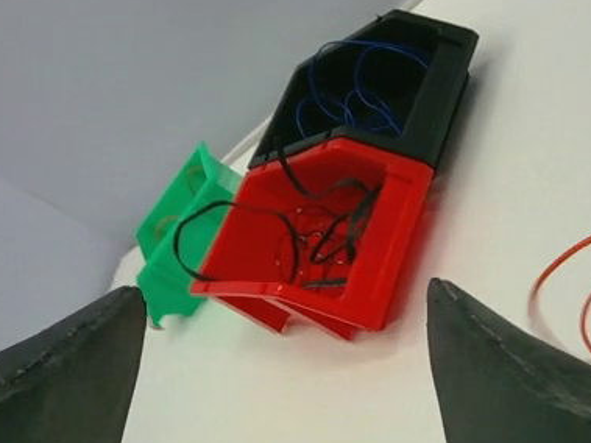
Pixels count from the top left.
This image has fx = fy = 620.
The gripper's remaining advance to be level with the black bin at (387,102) is 340 millimetres.
The black bin lies to the gripper's right.
